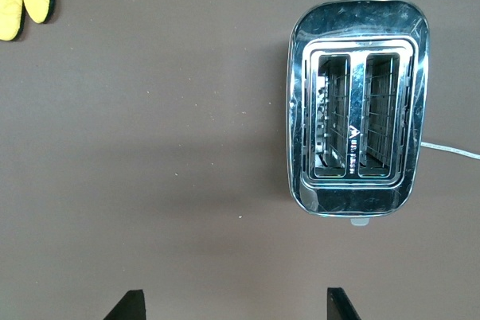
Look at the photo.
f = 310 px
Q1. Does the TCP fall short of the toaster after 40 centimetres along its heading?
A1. No.

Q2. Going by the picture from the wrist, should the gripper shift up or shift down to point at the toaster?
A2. Up.

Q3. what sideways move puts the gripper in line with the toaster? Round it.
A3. 13 centimetres right.

